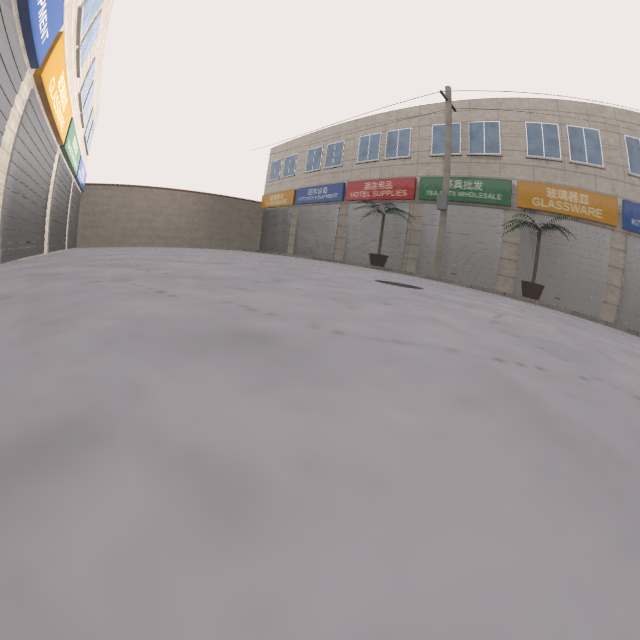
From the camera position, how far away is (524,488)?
0.25 m

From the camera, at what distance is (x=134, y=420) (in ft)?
1.04

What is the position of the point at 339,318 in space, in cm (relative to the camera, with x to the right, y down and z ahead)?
(8.0, -0.6, 112.0)

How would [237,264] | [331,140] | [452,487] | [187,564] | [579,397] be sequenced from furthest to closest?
[331,140]
[237,264]
[579,397]
[452,487]
[187,564]

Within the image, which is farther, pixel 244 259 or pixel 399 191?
pixel 399 191

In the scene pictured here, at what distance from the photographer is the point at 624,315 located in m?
4.30

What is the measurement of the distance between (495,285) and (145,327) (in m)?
9.14

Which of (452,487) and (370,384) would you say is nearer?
(452,487)

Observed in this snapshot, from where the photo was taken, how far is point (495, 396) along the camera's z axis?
0.53 meters

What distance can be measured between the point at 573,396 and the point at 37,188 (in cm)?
747.5

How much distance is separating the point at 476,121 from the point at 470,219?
151.23 inches

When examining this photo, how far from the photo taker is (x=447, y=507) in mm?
241

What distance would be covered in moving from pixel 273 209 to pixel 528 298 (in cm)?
1438.8

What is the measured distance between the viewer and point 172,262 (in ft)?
10.13

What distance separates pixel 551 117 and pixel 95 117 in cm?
1858.5

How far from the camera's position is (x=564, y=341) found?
1305 mm

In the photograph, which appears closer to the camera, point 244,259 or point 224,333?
point 224,333

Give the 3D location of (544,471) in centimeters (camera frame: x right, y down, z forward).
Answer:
(34.4, 23.2, 27.5)

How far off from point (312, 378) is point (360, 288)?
1895 mm

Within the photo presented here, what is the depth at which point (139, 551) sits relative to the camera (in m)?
0.14

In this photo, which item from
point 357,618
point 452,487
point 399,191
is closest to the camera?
point 357,618

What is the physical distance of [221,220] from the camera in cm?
1492.1

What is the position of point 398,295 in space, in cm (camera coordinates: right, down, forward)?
(66.2, -20.7, 224.9)
